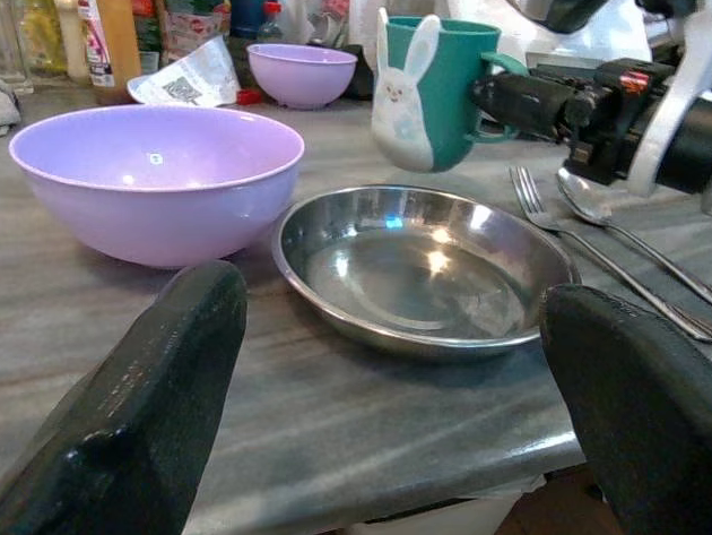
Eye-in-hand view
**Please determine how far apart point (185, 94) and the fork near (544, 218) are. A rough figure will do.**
42 cm

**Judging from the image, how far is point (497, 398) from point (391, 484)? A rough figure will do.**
6 cm

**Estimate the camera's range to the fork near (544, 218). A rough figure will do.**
36 cm

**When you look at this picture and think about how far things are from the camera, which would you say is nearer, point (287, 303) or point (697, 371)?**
point (697, 371)

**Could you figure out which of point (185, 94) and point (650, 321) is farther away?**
point (185, 94)

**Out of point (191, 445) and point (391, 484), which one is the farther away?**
point (391, 484)

